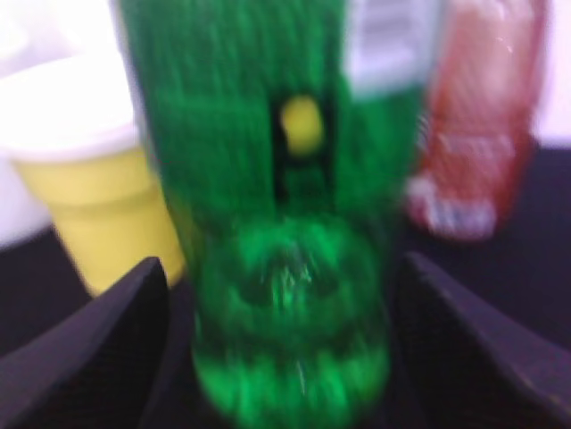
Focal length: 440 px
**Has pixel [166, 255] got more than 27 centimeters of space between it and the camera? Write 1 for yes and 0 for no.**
0

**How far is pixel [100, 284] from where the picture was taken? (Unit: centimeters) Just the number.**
16.9

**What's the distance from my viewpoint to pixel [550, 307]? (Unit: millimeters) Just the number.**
144

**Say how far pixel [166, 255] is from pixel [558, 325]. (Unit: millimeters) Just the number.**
138

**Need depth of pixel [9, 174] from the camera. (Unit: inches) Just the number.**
7.7

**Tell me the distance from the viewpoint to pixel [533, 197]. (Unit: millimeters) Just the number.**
191

